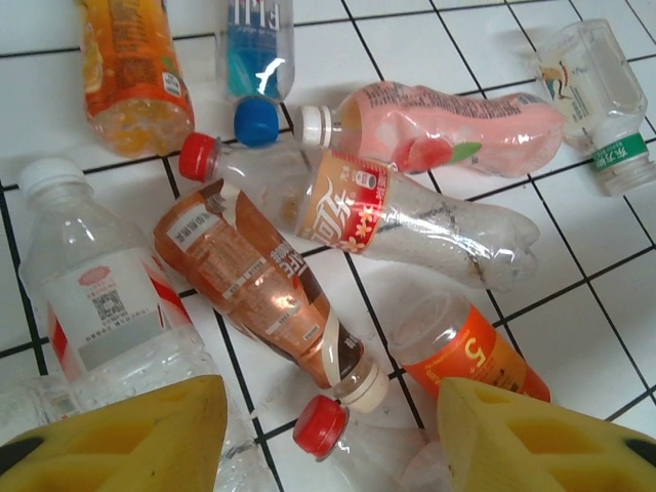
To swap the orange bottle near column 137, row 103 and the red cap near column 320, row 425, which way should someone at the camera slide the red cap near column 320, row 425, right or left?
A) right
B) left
B
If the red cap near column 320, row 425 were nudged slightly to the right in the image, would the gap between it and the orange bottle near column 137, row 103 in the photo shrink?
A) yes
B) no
B
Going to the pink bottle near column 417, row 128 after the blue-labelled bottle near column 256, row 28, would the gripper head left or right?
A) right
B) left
A
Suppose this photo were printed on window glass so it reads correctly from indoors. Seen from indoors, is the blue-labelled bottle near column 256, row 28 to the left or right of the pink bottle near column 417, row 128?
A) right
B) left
B
